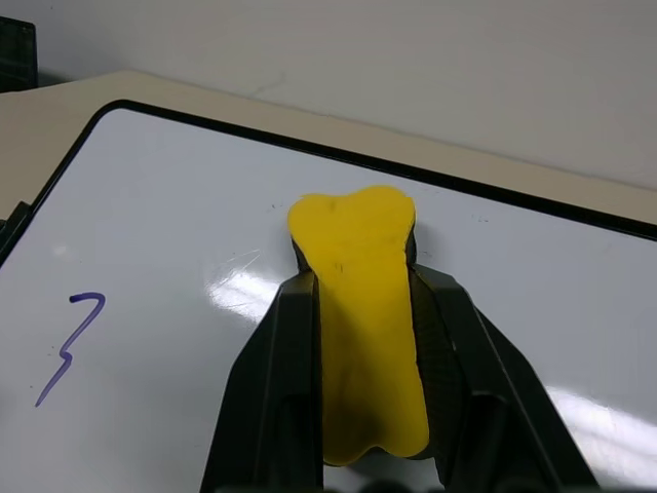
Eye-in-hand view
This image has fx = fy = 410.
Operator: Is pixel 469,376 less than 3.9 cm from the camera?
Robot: No
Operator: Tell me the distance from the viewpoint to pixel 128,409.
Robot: 12.3 cm or so.
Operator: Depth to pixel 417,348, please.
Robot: About 9.1 cm from the camera.
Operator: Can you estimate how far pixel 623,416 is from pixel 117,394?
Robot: About 14.1 cm apart.
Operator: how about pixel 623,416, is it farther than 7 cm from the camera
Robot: Yes
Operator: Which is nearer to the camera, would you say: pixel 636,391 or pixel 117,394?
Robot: Pixel 636,391 is the nearer one.
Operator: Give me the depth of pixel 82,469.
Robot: About 11.8 cm.
